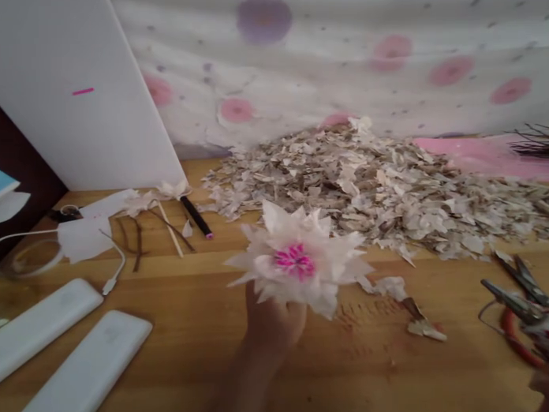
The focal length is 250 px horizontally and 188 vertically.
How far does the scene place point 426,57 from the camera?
1.434 ft

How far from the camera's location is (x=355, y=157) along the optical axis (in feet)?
1.52

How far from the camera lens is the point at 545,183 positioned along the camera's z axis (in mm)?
497

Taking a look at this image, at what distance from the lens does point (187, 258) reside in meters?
0.43

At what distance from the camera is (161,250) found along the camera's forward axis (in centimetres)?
44.9

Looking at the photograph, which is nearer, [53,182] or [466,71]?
[466,71]

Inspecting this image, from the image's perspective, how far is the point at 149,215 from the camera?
0.51m

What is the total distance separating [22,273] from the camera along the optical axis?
1.448ft

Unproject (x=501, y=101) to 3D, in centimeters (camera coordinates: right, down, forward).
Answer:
(53.0, -32.4, 55.2)

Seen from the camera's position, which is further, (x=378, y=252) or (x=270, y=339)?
(x=378, y=252)

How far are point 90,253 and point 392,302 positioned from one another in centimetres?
49.5

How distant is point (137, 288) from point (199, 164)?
39.1 centimetres

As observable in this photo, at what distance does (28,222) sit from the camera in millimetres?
522

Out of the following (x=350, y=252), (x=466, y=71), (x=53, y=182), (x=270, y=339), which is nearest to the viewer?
(x=350, y=252)

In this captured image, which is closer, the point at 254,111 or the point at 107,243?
the point at 107,243

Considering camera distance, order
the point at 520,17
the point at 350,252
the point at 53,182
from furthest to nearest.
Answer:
the point at 53,182
the point at 520,17
the point at 350,252

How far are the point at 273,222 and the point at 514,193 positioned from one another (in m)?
0.51

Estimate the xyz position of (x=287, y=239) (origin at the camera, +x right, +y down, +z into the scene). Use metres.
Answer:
(0.010, 0.032, 0.195)

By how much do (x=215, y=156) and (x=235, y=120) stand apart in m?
0.15

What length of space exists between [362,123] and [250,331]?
0.55 m

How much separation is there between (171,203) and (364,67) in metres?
0.54

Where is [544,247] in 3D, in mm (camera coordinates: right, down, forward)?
(411, 80, 406)

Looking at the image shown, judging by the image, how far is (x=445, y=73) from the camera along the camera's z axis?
0.47 meters
